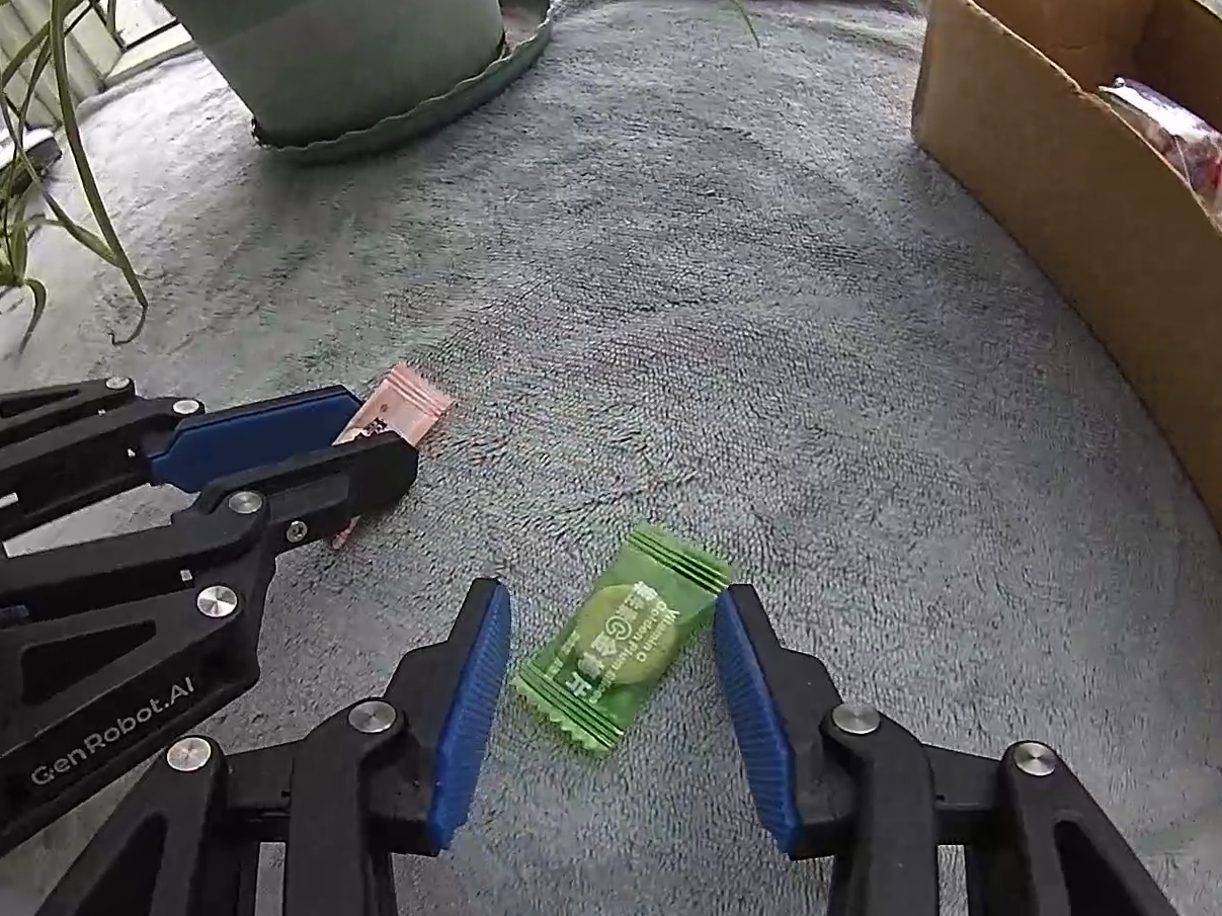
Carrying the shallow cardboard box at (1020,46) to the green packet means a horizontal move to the left in the frame.
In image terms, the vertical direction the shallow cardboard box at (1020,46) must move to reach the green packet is down.
